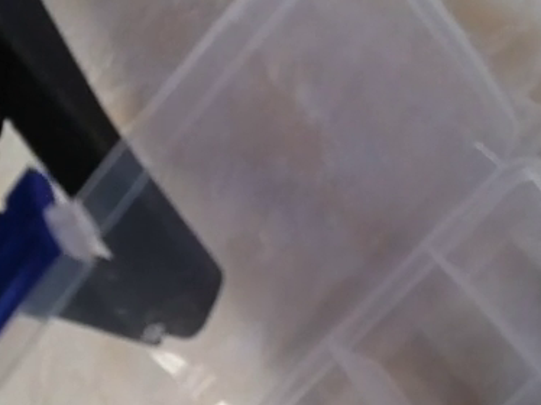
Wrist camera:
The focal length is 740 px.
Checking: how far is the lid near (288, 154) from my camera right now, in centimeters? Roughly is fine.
About 18 cm from the camera.
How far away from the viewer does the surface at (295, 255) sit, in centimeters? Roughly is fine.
Maybe 17 cm.
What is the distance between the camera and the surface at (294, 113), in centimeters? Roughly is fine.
Its depth is about 19 cm.
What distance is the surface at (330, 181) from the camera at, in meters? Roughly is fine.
Looks like 0.17 m.
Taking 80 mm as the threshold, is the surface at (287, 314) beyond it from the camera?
Yes
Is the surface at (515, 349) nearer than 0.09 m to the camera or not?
No
